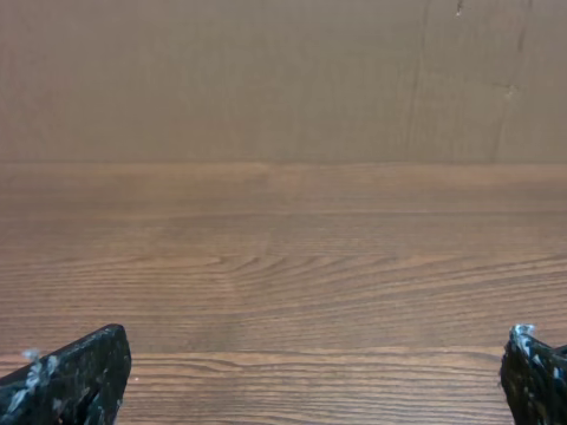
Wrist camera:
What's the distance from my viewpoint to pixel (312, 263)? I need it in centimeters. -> 39.1 centimeters
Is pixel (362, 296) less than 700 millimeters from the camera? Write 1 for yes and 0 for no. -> 1
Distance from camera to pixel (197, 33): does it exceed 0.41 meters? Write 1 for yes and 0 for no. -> 1
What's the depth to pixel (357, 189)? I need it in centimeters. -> 52.9 centimeters
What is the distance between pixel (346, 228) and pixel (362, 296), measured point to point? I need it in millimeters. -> 116 millimeters
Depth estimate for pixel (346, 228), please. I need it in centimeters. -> 44.6 centimeters
